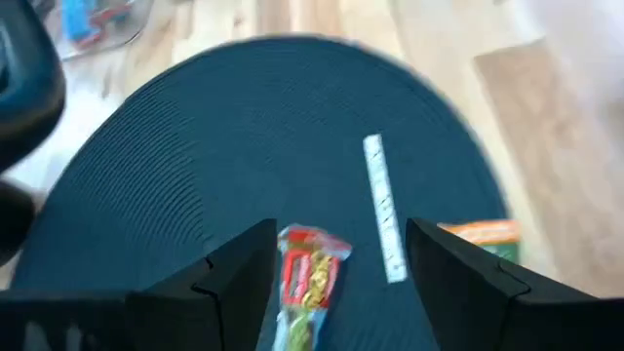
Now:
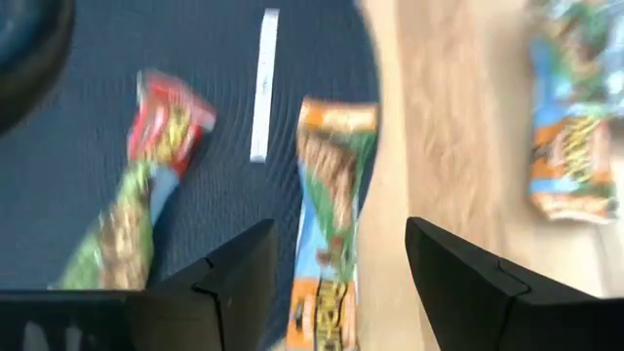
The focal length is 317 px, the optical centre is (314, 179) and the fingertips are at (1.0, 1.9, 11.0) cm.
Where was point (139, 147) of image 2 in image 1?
[290, 300]
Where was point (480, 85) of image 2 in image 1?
[610, 166]
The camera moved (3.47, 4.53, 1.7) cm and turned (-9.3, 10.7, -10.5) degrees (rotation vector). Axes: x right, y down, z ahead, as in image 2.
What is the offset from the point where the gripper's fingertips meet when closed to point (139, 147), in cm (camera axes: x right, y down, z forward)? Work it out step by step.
In image 1: (290, 300)
Lens distortion: small
With the camera's turn undone = (290, 300) rotated by (9.3, -10.7, 10.5) degrees = (214, 236)
Disparity in y = 236 − 147 = 89 px
Pixels from centre = 236 − 179 = 57 px
Depth = (focal length × move down − pixels from centre × move ahead) / disparity = (317 × 4.53 − 57 × 1.7) / 89 = (1436.01 − 96.9) / 89 = 1339.11 / 89 = 15.0 cm
Right of the camera = (x − centre x) × depth / focal length = (139 − 314) × 15.0 / 317 = -8.3 cm
Down from the camera = (y − centre y) × depth / focal length = (147 − 179) × 15.0 / 317 = -1.5 cm
From the fingertips = (right, down, depth) − fingertips = (-8.3, -1.5, 15.0) − (1.0, 1.9, 11.0) = (-9.3, -3.4, 4.0) cm
Between the fingers? no
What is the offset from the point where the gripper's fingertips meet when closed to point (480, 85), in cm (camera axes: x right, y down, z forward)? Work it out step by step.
In image 1: (610, 166)
Lens distortion: small
With the camera's turn undone = (610, 166) rotated by (9.3, -10.7, 10.5) degrees = (518, 162)
Disparity in y = 162 − 85 = 77 px
Pixels from centre = 162 − 179 = -17 px
Depth = (focal length × move down − pixels from centre × move ahead) / disparity = (317 × 4.53 − (-17) × 1.7) / 77 = (1436.01 − (-28.9)) / 77 = 1464.91 / 77 = 19.0 cm
Right of the camera = (x − centre x) × depth / focal length = (480 − 314) × 19.0 / 317 = 9.9 cm
Down from the camera = (y − centre y) × depth / focal length = (85 − 179) × 19.0 / 317 = -5.6 cm
From the fingertips = (right, down, depth) − fingertips = (9.9, -5.6, 19.0) − (1.0, 1.9, 11.0) = (8.9, -7.5, 8.0) cm
Between the fingers? no
